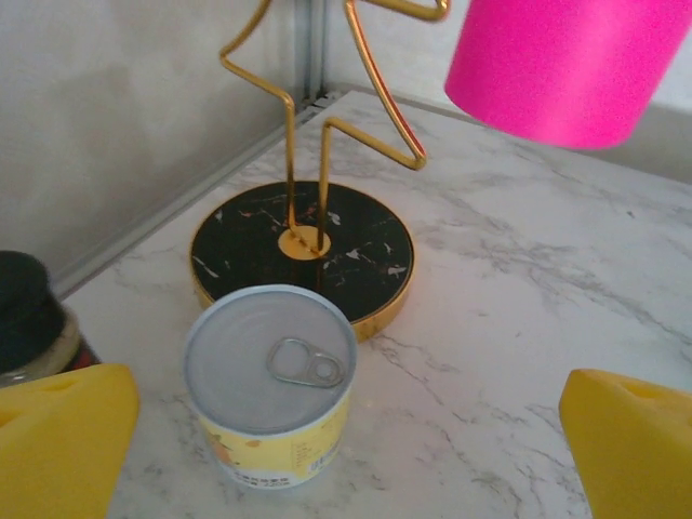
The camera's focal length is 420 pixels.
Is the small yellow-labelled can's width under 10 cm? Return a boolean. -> true
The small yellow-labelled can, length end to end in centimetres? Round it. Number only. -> 9
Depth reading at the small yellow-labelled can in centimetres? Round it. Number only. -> 17
